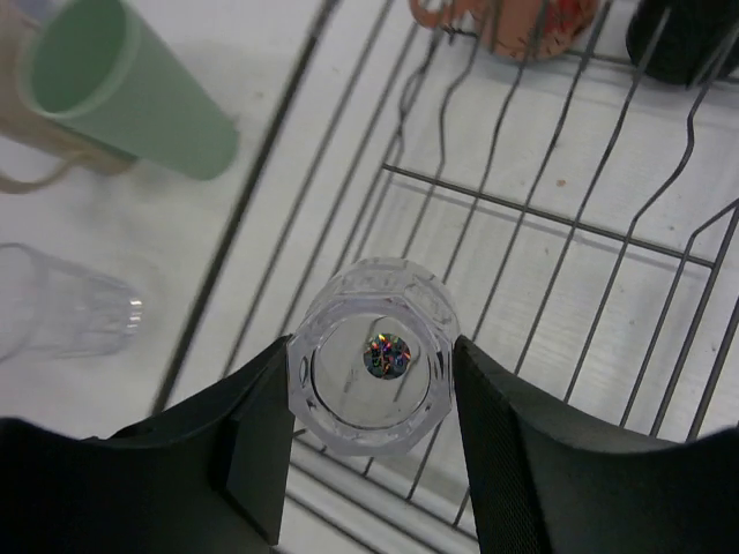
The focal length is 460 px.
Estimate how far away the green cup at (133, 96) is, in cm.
29.3
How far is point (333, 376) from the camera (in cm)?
13.8
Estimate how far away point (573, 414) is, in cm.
8.3
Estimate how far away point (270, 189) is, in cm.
36.2
